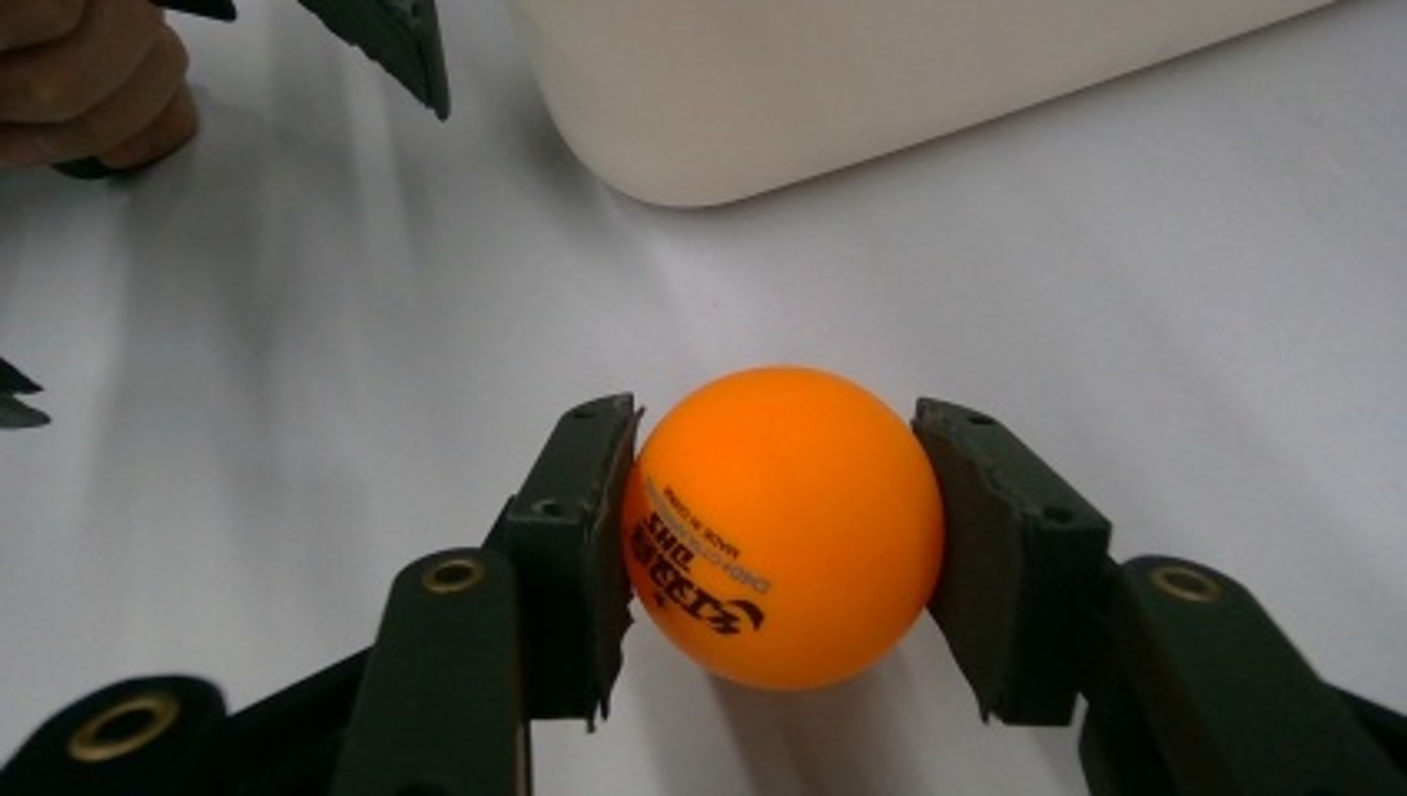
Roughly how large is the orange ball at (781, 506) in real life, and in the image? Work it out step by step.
Physical size: about 3.2 cm
Edges: (781, 369), (781, 688)
Size in pixels = 688 - 369 = 319 px
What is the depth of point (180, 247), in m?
0.182
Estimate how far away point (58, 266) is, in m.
0.183
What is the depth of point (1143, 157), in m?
0.169
